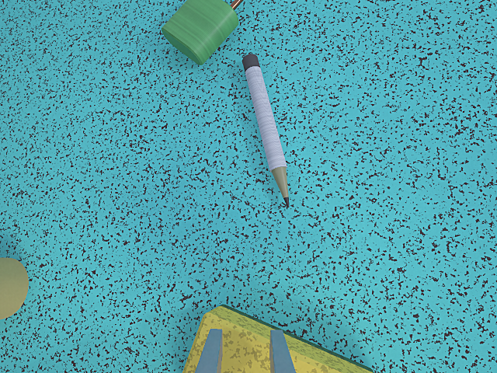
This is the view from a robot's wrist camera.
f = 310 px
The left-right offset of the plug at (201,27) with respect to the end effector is 3.1 centimeters left.
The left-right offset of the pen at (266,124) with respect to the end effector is 1.2 centimeters right.
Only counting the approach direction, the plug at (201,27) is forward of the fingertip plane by 12.4 centimeters.
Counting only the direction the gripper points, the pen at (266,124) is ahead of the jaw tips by 8.9 centimeters.
